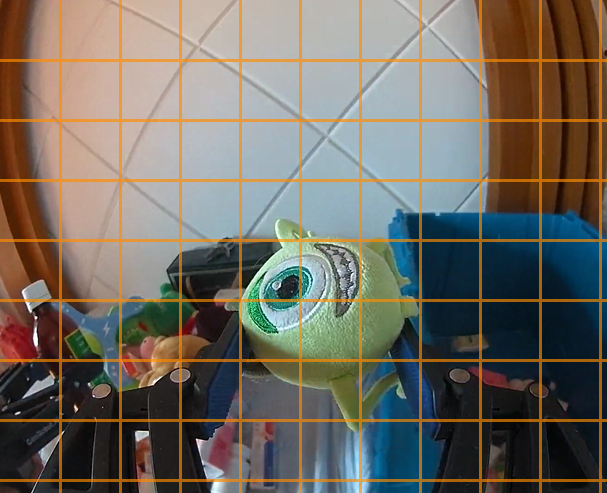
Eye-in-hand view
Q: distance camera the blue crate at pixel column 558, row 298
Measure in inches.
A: 17 inches.
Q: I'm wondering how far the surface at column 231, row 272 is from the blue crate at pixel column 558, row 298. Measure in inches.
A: 30 inches.
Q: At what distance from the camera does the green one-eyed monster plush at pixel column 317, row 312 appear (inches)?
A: 4 inches.
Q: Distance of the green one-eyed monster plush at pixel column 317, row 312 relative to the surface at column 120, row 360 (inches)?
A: 22 inches.
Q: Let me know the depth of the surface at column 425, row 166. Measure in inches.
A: 27 inches.
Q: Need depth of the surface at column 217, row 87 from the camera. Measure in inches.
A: 24 inches.
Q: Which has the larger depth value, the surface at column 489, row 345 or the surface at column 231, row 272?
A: The surface at column 231, row 272.
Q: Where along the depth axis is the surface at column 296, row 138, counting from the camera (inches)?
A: 26 inches.
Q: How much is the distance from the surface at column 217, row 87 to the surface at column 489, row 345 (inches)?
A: 34 inches.
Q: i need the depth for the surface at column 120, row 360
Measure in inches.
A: 18 inches.
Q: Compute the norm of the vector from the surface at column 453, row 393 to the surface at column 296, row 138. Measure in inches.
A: 26 inches.
